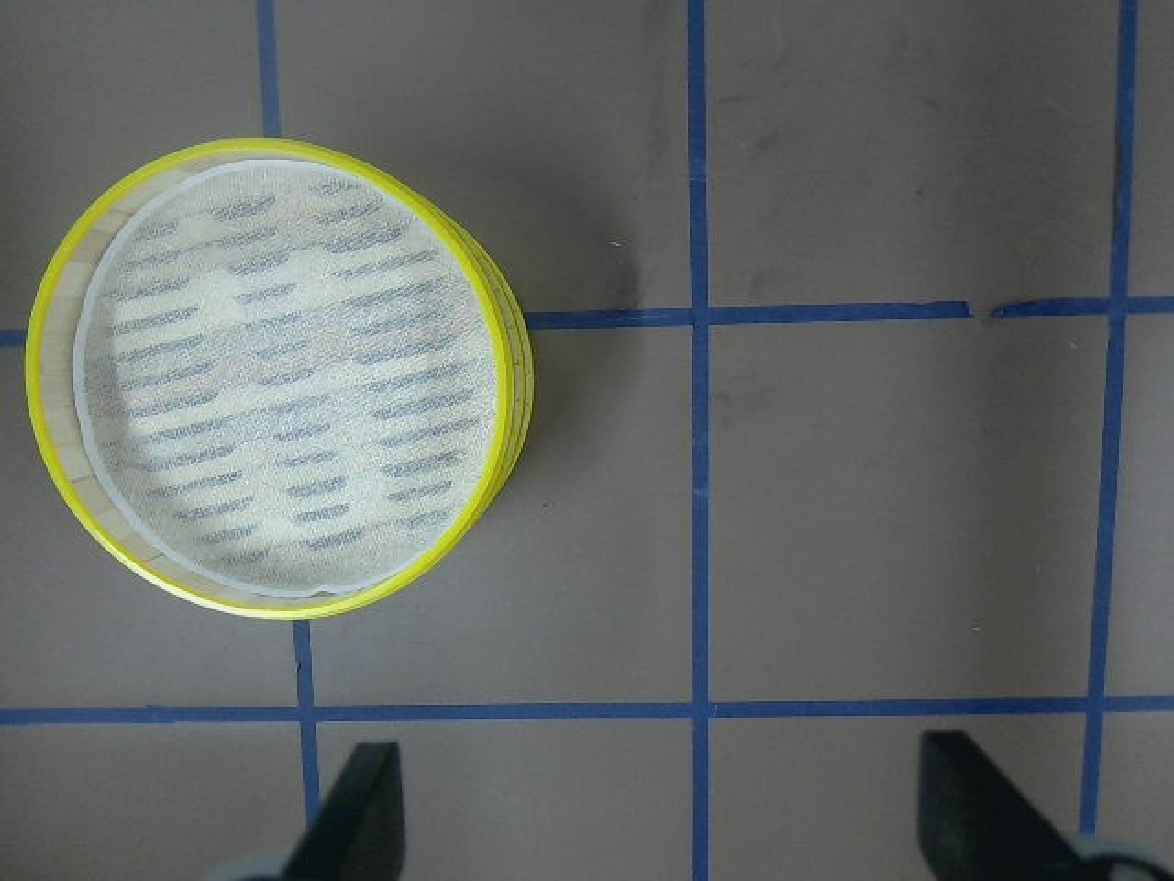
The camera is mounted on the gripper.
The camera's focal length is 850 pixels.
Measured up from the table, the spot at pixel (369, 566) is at 9.3cm.
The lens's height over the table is 49.3cm.
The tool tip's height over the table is 34.2cm.
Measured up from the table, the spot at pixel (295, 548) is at 8.9cm.
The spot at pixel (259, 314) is 8.7cm above the table.
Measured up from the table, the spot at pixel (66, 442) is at 10.9cm.
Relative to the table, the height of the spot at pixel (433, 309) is 8.9cm.
